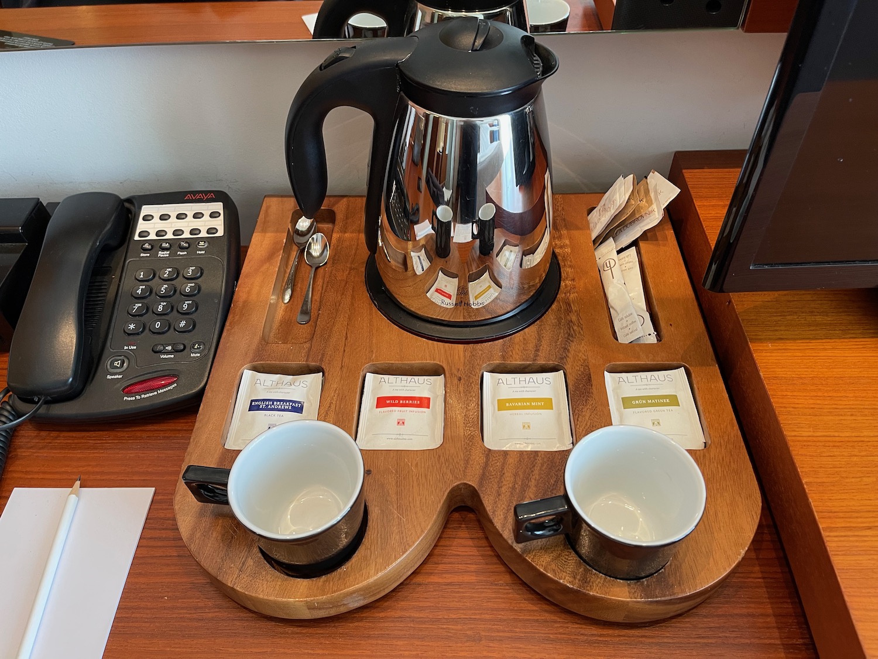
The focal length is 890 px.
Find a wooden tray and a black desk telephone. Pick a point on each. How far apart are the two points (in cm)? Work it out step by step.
Wooden tray: at (463, 454), depth ≈ 62.4 cm
Black desk telephone: at (124, 305), depth ≈ 71.9 cm
Difference in the image plane ≈ 29.1 cm
Depth difference = 71.9 − 62.4 = 9.5 cm
Distance = √(difference in the image plane² + depth difference²) = √(29.1² + 9.5²) = 30.6 cm
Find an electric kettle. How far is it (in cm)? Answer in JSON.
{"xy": [444, 170], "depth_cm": 61.3}
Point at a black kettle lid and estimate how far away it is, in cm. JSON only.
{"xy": [475, 68], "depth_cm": 58.1}
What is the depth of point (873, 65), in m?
0.50
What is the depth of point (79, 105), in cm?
78.9
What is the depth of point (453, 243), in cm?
64.5
